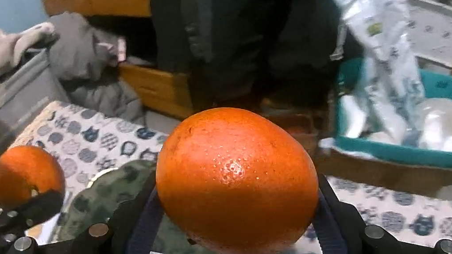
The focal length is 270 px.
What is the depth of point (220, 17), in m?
0.528
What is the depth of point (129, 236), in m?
0.074
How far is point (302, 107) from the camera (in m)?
0.844
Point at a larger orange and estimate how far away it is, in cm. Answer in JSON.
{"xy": [237, 182], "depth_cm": 8.6}
